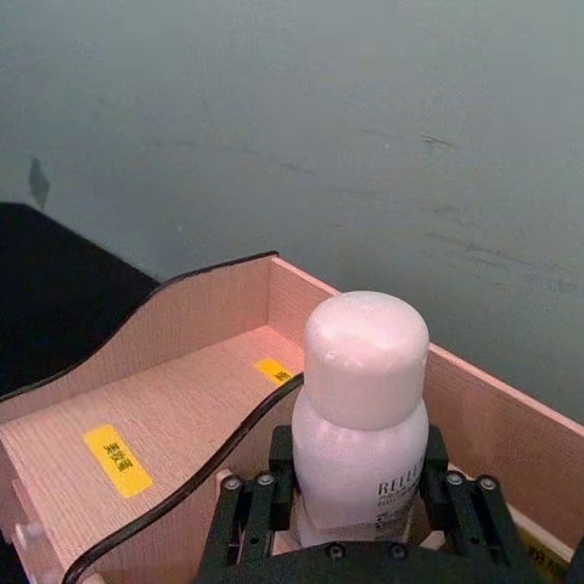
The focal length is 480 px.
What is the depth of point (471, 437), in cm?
24.1
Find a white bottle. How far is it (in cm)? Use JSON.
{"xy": [359, 422], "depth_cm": 12.5}
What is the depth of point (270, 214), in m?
0.420
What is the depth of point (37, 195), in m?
0.723
